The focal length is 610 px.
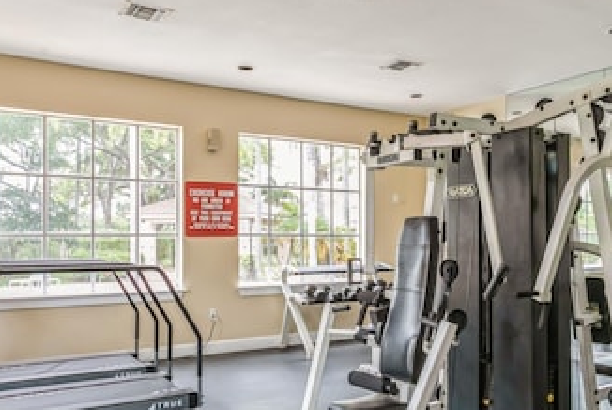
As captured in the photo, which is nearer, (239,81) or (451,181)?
(451,181)

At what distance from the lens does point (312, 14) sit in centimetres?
434

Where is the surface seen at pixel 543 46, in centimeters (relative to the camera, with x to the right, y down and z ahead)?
(191, -127, 481)

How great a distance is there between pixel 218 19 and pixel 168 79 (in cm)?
188

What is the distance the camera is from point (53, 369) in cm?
490

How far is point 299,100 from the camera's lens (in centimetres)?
696

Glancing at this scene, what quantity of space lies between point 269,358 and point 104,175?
236cm

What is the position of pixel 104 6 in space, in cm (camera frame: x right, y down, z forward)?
(-131, -130, 435)

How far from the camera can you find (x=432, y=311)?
111 inches

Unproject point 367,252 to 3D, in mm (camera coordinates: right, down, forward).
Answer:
(756, 589, 7333)

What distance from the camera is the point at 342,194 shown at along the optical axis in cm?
733

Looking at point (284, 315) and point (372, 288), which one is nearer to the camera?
point (372, 288)

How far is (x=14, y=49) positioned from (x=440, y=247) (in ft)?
13.6

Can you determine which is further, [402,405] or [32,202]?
[32,202]

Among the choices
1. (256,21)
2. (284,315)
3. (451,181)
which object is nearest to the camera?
(451,181)

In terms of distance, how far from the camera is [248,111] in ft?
21.8

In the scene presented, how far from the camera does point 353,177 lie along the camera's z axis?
7.41 meters

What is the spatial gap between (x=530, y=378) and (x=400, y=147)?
4.09ft

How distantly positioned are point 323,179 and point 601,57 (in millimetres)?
3305

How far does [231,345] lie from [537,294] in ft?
14.5

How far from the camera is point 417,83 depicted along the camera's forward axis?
615 centimetres

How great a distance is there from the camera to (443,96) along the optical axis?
671 cm

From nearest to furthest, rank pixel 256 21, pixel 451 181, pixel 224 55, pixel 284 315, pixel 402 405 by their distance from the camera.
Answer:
pixel 402 405 < pixel 451 181 < pixel 256 21 < pixel 224 55 < pixel 284 315
